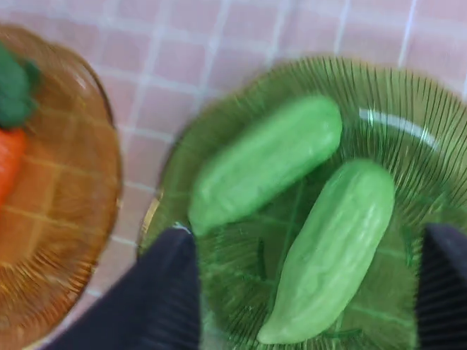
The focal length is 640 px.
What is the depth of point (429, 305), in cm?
10.9
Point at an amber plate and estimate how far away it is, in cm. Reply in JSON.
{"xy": [58, 213], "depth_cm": 45.1}
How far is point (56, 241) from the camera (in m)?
0.443
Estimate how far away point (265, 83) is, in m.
0.394
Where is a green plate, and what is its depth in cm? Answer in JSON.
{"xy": [413, 128], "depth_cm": 38.9}
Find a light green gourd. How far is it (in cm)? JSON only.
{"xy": [335, 245], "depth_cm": 32.6}
